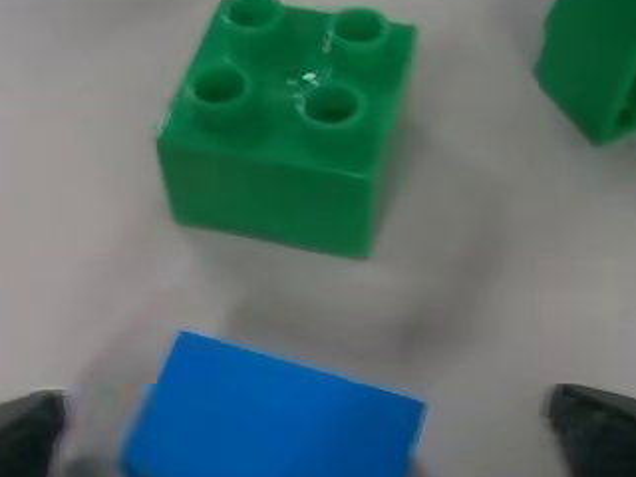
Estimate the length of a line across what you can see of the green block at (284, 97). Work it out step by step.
Physical span ~ 3.7 cm
Endpoints: (257, 238), (302, 10)
Apparent span = sqrt((302 - 257)**2 + (238 - 10)**2) = 232 px
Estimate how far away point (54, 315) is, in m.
0.126
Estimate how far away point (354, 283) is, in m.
0.129
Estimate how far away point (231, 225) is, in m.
0.129
